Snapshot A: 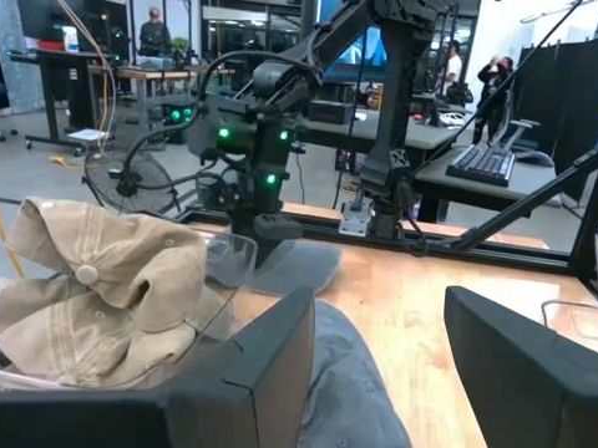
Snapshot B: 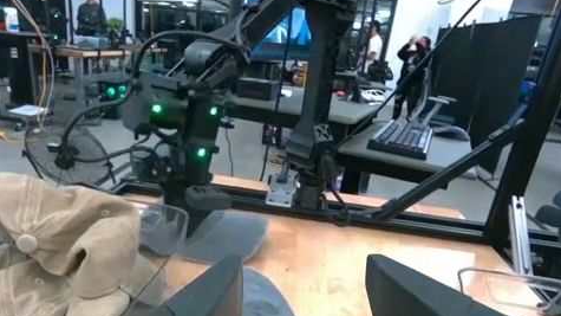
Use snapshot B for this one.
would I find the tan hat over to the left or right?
Left.
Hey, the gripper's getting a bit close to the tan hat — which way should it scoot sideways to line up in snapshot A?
Left.
